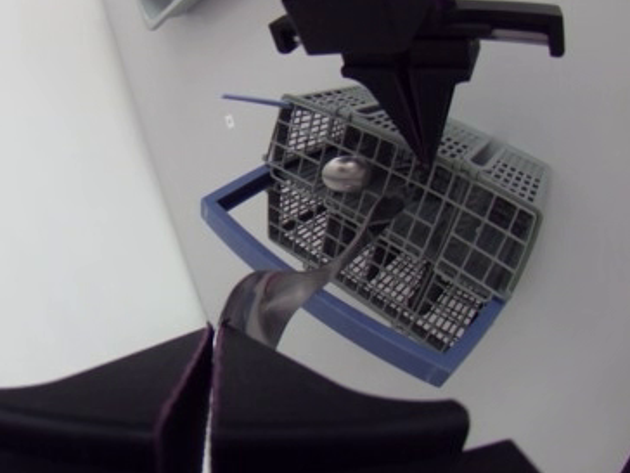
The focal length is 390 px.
Operator: The spot at pixel (165, 96) — depth, in millimeters? A rough figure will do.
Robot: approx. 608 mm
Operator: Tell me how far into the scene the spot at pixel (37, 297) sits, measured from the camera. [millimeters] A rough figure will do.
Robot: approx. 563 mm
Operator: Determine whether the spot at pixel (111, 125) is located at a distance greater than 380 mm from the camera.
Robot: yep
Operator: distance camera the spot at pixel (45, 361)
[millimeters] A rough figure will do.
Robot: approx. 572 mm
Operator: Depth of the spot at pixel (359, 321) from the viewer, in millimeters? A rough figure will do.
Robot: approx. 211 mm
Operator: Tell me how far into the scene the spot at pixel (291, 432) sits, measured from the camera. [millimeters] A rough figure will do.
Robot: approx. 38 mm
Operator: From where this photo was taken, how far away is the spot at pixel (170, 269), in millimeters? A rough figure will do.
Robot: approx. 775 mm
Operator: Can you measure the spot at pixel (165, 96) to the spot at pixel (37, 297), in millimeters? A rough figure will do.
Robot: approx. 430 mm
